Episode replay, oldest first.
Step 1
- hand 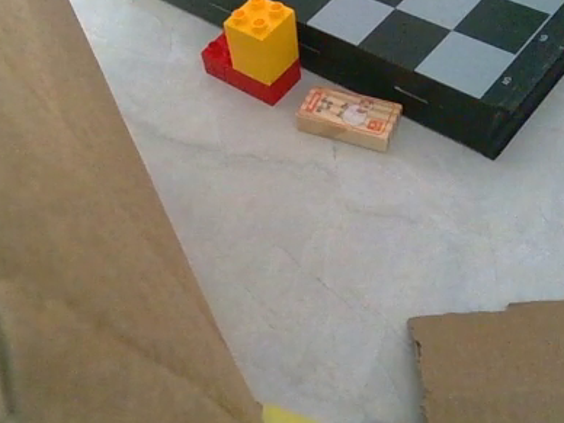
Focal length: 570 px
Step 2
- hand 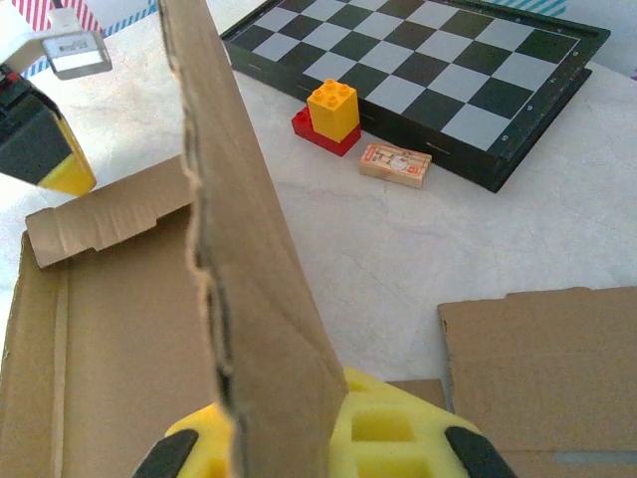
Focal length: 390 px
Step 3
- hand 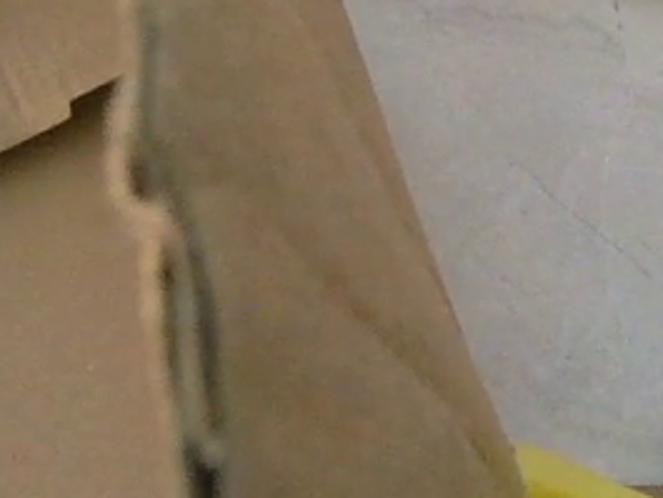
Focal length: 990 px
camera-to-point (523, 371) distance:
291 millimeters
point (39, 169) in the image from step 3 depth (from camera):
373 millimeters
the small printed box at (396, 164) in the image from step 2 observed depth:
345 millimeters
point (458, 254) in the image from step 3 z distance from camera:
312 millimeters
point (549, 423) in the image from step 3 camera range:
283 millimeters
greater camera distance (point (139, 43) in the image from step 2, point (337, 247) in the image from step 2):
point (139, 43) in the image from step 2
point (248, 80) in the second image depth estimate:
474 millimeters
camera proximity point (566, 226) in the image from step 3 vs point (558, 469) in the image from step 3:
point (558, 469) in the image from step 3
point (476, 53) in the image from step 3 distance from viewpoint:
341 millimeters
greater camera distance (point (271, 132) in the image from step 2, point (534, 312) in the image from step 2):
point (271, 132) in the image from step 2
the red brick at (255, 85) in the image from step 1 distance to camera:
385 millimeters
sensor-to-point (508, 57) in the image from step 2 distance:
353 millimeters
